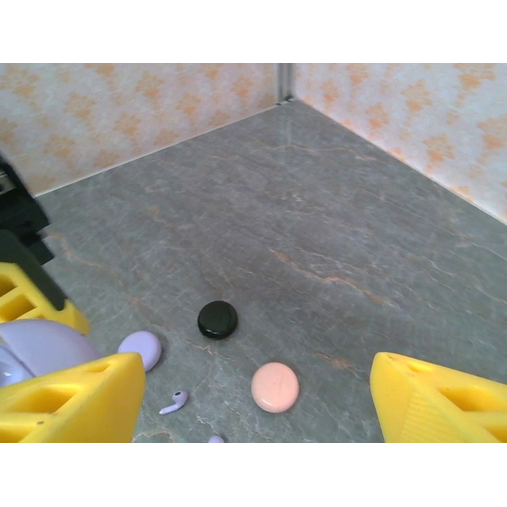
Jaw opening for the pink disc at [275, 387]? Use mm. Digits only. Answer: 49
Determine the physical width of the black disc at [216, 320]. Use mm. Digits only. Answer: 48
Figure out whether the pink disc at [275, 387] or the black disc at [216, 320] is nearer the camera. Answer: pink disc
